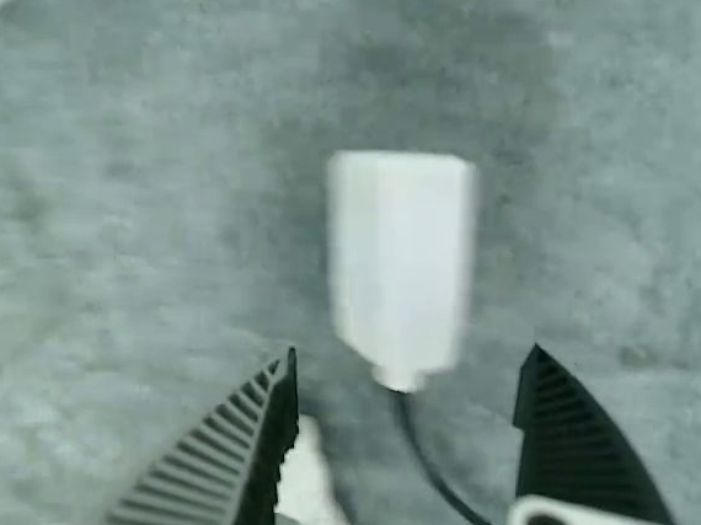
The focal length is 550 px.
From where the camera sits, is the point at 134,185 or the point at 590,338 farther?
the point at 590,338

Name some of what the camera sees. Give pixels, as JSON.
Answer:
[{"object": "white outlet socket", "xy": [401, 261]}]

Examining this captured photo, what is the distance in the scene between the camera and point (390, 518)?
0.16 m

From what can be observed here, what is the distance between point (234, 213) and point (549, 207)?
0.08m

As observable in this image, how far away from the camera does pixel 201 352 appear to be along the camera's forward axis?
5.82 inches

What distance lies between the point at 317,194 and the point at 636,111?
89 millimetres

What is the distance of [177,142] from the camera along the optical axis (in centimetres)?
13.8

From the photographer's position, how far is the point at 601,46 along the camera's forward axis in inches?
5.74

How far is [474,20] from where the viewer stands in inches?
5.56

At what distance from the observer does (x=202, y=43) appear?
0.14 meters

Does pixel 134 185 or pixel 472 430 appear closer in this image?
pixel 134 185

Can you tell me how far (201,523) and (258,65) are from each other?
0.10m

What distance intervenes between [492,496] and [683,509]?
63 millimetres

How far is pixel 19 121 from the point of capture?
0.13 meters

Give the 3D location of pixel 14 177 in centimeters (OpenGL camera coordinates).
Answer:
(-8.1, 2.1, -13.6)

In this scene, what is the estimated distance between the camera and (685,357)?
164 millimetres

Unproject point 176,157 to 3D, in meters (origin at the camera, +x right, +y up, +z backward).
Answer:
(-0.043, 0.026, -0.139)
